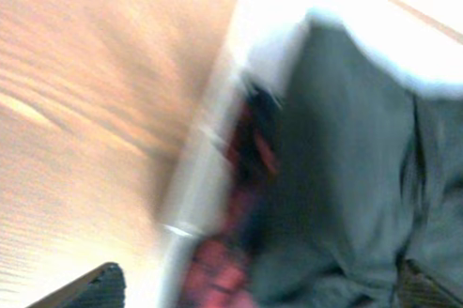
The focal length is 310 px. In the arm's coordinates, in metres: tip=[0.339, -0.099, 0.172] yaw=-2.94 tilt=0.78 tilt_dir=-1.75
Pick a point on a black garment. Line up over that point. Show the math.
Black garment: pixel (401, 163)
Where the gripper would land: (215, 268)
Error right in the picture ≈ 0.110 m
Error up in the picture ≈ 0.059 m
Picture right, in the arm's axes = (cos(yaw), sin(yaw)) = (cos(-2.94), sin(-2.94)) = (-0.980, -0.200)
Picture up, in the arm's axes = (-sin(yaw), cos(yaw)) = (0.200, -0.980)
Move = error right · picture right + error up · picture up = 0.110 · (-0.980, -0.200) + 0.059 · (0.200, -0.980) = (-0.096, -0.080) m
New position = tip + move = (0.339, -0.099) + (-0.096, -0.080) = (0.243, -0.179) m
Distance to move = √((-0.096)² + (-0.080)²) = 0.125 m
Lined up before the move (within 0.02 m)? 0.125 ≥ 0.02, so no
